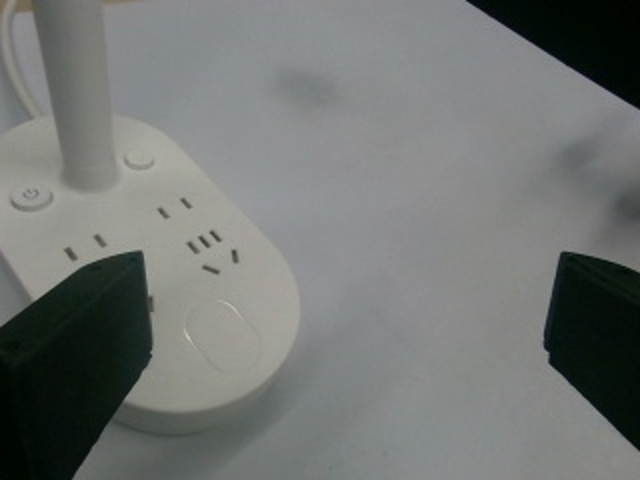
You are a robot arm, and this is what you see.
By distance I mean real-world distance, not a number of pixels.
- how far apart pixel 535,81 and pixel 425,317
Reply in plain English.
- That's roughly 38.1 cm.
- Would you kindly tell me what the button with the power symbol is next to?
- The base of the upright post
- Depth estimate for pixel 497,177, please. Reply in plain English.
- Roughly 36.2 cm.
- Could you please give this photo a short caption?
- White device with sockets between gripper jaws
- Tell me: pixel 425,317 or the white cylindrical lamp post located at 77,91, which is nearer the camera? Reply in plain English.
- Closer: the white cylindrical lamp post located at 77,91
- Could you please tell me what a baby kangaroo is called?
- A joey
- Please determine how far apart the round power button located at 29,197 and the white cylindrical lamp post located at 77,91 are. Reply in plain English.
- They're about 5.7 cm apart.
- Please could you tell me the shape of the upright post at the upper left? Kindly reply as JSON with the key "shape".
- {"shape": "cylindrical"}
